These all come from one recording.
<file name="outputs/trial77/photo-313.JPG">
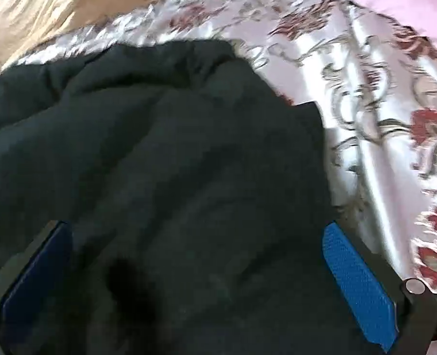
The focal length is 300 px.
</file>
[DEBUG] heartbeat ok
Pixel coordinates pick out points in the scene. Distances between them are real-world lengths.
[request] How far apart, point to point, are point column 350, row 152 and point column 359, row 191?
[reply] Approximately 4 cm.
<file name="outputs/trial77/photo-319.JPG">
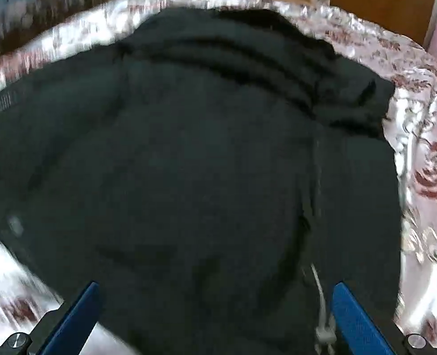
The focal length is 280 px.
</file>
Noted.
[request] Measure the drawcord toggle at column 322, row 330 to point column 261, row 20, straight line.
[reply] Approximately 50 cm.
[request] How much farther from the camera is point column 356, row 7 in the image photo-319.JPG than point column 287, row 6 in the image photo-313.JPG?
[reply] 71 cm.
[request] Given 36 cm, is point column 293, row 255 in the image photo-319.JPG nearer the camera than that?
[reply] Yes.
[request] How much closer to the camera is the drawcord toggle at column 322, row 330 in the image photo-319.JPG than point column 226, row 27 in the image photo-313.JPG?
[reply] 40 cm.
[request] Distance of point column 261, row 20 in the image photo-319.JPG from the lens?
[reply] Approximately 46 cm.
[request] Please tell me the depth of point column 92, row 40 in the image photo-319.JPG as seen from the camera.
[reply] Approximately 51 cm.
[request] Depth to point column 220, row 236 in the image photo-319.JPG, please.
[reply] Approximately 18 cm.
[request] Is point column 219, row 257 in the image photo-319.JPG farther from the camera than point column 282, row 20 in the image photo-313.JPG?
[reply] No.
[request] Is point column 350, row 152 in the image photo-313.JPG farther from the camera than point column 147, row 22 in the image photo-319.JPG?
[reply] No.
